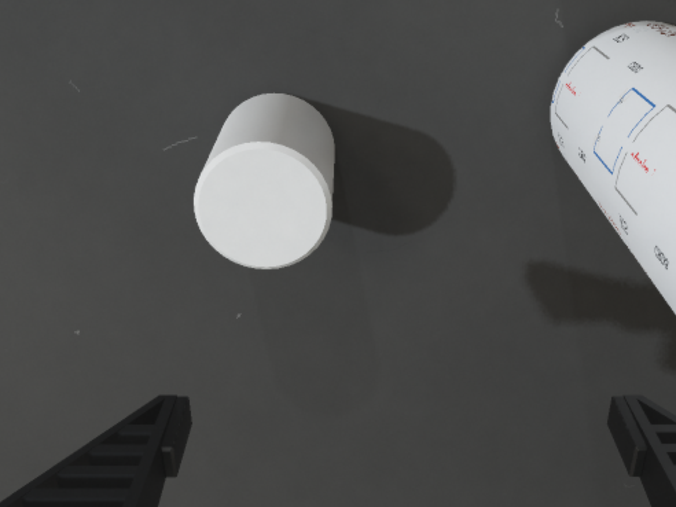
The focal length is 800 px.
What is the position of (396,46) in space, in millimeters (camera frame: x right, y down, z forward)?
(18, -65, 253)

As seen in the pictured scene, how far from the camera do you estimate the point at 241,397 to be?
0.31 meters

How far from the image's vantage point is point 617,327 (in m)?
0.30

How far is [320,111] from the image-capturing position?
26.3 centimetres

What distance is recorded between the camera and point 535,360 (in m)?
0.30

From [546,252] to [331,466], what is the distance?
4.93 inches

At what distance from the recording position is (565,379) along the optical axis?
30.9cm

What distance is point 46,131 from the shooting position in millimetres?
267

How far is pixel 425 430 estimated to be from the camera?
1.051 ft

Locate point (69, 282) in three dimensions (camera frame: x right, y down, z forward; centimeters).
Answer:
(-9.7, 1.1, 29.2)

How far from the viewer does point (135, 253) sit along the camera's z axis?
11.29 inches
